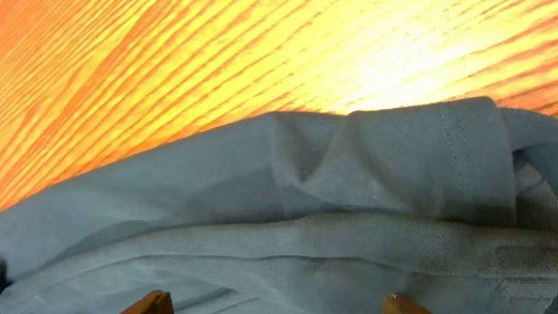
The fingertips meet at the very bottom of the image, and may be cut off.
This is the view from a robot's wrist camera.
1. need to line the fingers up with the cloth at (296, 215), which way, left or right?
right
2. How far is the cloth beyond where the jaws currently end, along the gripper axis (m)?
0.106
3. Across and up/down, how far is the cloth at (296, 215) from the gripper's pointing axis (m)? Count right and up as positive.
(0.011, -0.031)
